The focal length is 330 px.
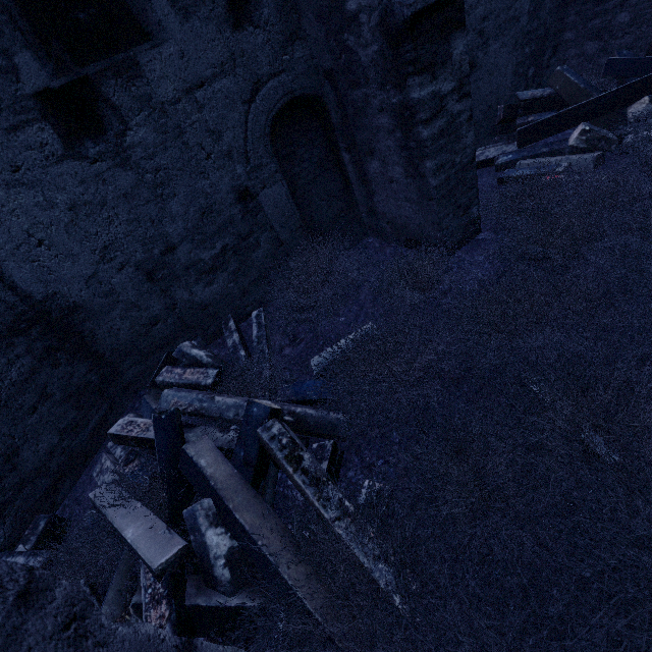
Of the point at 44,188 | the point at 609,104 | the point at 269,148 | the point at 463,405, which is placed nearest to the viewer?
the point at 463,405

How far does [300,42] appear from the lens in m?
3.43

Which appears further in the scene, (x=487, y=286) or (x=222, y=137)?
(x=222, y=137)

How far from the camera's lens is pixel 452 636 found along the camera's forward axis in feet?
4.25

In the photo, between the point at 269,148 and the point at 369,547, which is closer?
the point at 369,547

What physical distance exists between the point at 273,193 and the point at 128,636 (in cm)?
388

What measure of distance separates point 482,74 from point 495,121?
70 cm

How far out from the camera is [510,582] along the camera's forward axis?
4.33 ft

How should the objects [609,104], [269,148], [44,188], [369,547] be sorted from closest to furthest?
[369,547]
[44,188]
[269,148]
[609,104]

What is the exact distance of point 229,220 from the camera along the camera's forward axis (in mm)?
3779

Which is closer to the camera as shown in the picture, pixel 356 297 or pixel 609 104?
pixel 356 297

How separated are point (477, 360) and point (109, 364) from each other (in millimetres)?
3842

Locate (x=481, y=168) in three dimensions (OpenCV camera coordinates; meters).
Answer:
(2.43, -2.47, 5.11)

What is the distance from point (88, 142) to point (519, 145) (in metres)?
5.25

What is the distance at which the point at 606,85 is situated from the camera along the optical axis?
486 cm

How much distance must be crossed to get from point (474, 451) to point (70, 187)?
3.89 m

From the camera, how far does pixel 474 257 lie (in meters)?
3.35

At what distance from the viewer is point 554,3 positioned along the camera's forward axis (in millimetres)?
4848

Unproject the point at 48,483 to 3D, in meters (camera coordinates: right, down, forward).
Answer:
(-2.59, 1.47, 3.04)

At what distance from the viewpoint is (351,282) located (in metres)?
3.71

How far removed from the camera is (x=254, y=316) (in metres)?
4.04

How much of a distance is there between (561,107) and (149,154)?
5685 mm

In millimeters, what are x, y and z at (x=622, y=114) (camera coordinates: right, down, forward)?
(3847, -2738, 4223)
